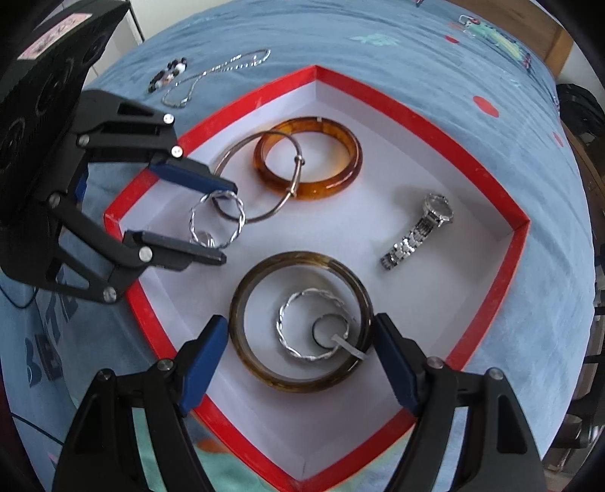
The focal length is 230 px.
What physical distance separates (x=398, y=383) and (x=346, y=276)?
61 mm

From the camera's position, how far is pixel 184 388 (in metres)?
0.063

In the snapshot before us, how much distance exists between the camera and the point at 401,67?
0.201 m

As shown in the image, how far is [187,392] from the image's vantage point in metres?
0.062

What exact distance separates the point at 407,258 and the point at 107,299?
163 millimetres

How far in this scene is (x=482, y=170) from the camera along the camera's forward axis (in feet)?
0.355

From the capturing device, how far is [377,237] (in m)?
0.134

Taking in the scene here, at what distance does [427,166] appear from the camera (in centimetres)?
14.4

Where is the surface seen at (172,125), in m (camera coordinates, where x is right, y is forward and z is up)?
(-0.082, 0.117, 0.084)

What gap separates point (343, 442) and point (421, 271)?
109 millimetres

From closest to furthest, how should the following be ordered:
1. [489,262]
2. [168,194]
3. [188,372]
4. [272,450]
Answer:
1. [188,372]
2. [272,450]
3. [489,262]
4. [168,194]

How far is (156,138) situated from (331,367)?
16.4 cm

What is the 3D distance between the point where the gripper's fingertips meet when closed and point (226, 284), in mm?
48

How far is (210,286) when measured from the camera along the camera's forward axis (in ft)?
0.424

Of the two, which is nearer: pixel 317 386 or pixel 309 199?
pixel 317 386

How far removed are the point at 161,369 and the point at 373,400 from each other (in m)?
0.104

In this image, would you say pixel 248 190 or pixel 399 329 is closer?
pixel 399 329

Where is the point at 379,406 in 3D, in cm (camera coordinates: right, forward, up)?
(4.4, 10.1, -8.2)

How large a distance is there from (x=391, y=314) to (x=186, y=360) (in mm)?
104

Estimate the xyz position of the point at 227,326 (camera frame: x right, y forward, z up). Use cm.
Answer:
(-3.7, 11.2, -3.7)

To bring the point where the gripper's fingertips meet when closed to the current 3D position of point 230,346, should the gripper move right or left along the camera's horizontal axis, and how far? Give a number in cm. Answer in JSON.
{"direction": "left", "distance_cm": 3.9}

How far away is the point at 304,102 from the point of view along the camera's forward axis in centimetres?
17.3

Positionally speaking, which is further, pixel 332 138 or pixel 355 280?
pixel 332 138

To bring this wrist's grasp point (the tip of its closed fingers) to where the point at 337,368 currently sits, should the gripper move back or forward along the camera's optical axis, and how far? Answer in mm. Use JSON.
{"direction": "back", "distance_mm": 22}

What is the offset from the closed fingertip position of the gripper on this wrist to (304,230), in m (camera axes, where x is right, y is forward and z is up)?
(0.002, 0.008, 0.051)

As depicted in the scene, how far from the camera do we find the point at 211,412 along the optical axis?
0.264 ft

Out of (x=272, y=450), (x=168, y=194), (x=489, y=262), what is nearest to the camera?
(x=272, y=450)
